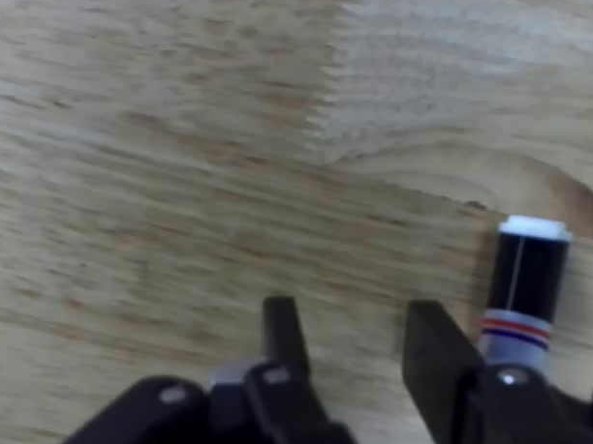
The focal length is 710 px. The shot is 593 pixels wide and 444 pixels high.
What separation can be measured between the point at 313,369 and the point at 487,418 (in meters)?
0.070

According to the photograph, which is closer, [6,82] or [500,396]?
[500,396]

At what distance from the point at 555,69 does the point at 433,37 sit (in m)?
0.031

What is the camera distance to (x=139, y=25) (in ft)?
0.576

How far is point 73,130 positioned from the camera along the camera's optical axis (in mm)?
175

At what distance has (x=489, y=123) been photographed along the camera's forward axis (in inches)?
7.21

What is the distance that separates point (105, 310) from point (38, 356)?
21mm

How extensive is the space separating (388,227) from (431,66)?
41 mm

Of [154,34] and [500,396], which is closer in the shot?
[500,396]

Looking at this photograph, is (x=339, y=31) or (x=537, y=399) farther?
(x=339, y=31)

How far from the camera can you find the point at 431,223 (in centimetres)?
18.3

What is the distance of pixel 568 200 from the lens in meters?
0.185

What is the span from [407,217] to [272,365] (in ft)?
0.223

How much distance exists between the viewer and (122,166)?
6.94 inches

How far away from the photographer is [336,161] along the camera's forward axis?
180 mm

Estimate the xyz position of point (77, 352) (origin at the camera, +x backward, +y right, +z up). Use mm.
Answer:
(-177, -56, -34)

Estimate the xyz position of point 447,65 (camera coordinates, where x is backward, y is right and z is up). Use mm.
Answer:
(-182, 36, 38)

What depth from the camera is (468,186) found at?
0.183 m

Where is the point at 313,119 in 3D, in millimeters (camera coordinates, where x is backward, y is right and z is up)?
(-180, 4, 25)

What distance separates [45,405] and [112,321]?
0.029 metres

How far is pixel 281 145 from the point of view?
179mm
